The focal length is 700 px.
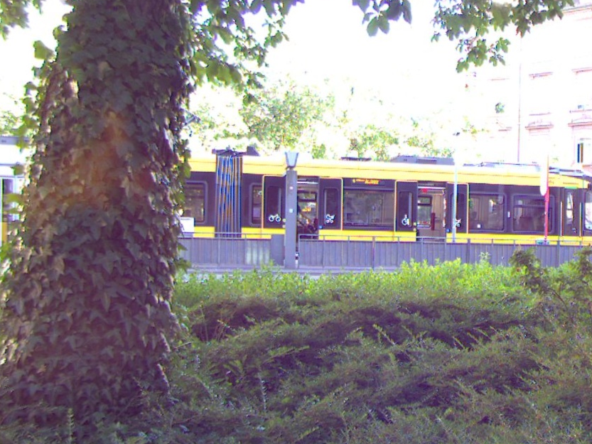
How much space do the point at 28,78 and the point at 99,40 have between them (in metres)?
0.52

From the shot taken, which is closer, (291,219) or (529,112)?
(291,219)

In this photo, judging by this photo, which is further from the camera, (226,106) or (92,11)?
(226,106)

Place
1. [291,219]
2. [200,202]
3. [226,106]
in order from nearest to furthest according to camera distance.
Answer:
[291,219] → [200,202] → [226,106]

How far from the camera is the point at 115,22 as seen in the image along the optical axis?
3584 mm

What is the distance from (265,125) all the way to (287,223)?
18.8 metres

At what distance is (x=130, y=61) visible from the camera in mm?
3577

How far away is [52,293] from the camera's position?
3447mm

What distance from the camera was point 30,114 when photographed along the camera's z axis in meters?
3.66

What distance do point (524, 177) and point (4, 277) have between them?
21.1 m

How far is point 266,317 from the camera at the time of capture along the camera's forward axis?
5.54 meters

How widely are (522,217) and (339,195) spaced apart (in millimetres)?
6321

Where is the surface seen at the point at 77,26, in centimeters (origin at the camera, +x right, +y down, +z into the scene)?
(-101, -89, 354)

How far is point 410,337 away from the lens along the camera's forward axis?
16.3 feet

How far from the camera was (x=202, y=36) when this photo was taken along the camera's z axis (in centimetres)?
435

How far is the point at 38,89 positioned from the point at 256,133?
3460 cm

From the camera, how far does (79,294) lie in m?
3.52

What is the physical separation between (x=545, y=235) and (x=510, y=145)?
30615 mm

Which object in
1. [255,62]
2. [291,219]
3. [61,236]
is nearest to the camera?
[61,236]

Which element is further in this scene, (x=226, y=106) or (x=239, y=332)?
(x=226, y=106)

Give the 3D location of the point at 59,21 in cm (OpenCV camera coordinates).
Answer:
(-110, -92, 359)

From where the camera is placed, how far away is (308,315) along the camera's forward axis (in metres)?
5.29

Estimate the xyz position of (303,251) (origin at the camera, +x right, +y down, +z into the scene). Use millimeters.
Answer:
(280, 796, 19838)
